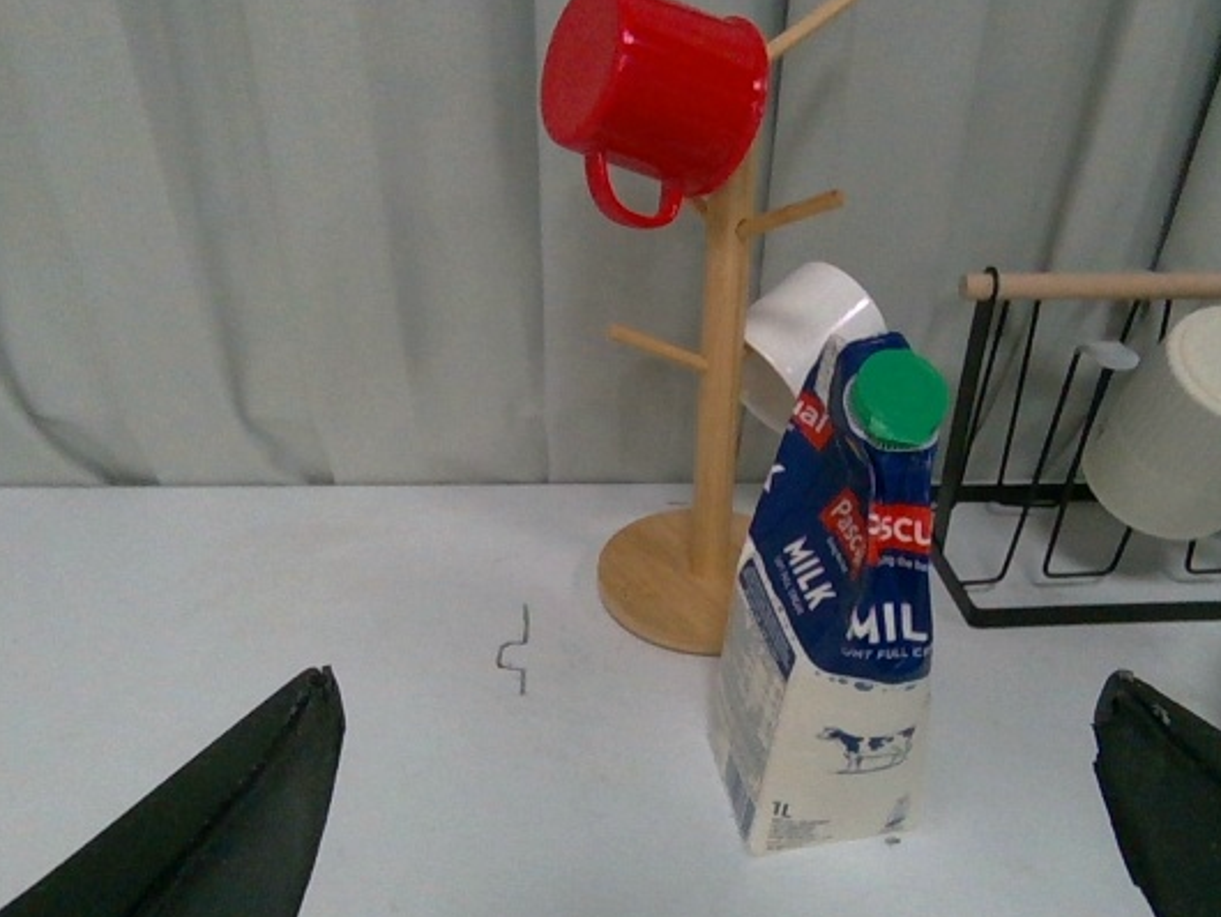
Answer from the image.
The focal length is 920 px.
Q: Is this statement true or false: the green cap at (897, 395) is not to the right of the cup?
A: False
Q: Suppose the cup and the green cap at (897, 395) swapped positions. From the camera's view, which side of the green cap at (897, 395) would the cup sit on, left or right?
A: Right
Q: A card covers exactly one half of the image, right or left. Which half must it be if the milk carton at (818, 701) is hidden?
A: Right
